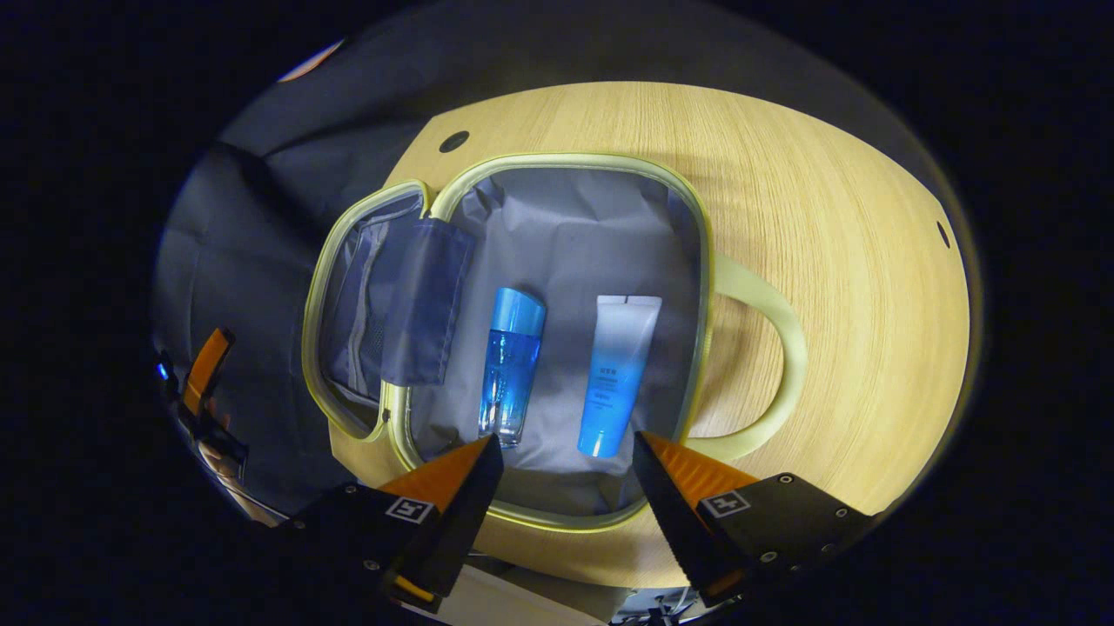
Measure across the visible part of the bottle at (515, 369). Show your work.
True size ≈ 3.9 cm
Edges: (484, 364), (533, 372)
Apparent size = √((533 − 484)² + (372 − 364)²) = 50 px
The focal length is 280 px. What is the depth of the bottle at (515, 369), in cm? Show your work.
Distance from the camera = focal length × true size ÷ apparent size = 280 × 3.9 ÷ 50 = 21.8 cm
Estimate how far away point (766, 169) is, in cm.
19.0
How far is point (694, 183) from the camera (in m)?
0.217
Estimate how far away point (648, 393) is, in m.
0.187
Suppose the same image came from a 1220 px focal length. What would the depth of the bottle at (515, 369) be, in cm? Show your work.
Distance from the camera = focal length × true size ÷ apparent size = 1220 × 3.9 ÷ 50 = 95.2 cm
